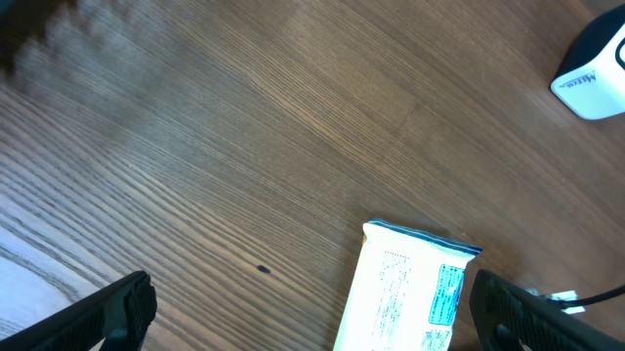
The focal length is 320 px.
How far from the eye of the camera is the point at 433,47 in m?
0.369

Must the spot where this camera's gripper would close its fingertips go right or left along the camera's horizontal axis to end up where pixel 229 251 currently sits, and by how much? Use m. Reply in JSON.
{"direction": "left", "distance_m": 0.076}

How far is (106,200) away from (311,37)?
0.814 feet

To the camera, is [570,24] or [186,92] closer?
[186,92]

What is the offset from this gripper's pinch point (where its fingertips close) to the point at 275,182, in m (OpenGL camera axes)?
(-0.035, 0.028, -0.214)

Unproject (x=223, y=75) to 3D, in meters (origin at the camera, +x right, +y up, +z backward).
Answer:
(-0.085, 0.097, -0.302)

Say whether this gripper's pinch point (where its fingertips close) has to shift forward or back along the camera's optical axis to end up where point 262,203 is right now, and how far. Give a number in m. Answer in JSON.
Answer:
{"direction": "forward", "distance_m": 0.210}

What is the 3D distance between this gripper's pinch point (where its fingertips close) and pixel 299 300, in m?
0.232

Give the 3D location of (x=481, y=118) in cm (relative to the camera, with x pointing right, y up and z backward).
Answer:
(20.5, 7.1, -38.2)

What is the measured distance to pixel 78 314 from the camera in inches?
2.66

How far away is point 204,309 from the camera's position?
28.6 centimetres

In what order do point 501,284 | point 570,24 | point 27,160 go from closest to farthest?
1. point 501,284
2. point 27,160
3. point 570,24

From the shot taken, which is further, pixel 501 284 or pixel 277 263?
pixel 277 263

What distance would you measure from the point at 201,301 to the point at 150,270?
0.172 feet

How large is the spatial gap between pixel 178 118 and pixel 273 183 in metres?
0.106

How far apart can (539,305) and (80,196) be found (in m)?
0.314

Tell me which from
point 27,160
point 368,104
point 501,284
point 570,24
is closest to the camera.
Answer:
point 501,284

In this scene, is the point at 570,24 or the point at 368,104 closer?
the point at 368,104

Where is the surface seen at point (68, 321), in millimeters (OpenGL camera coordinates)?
(-51, -30, -65)

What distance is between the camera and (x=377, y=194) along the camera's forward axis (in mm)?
338

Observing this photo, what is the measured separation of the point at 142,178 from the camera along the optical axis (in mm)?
278

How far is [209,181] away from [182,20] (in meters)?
0.154

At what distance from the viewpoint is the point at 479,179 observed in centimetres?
37.6

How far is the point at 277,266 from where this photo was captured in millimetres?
305

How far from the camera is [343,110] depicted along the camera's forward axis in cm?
33.4

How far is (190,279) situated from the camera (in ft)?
0.933

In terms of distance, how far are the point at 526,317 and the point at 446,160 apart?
31.7cm
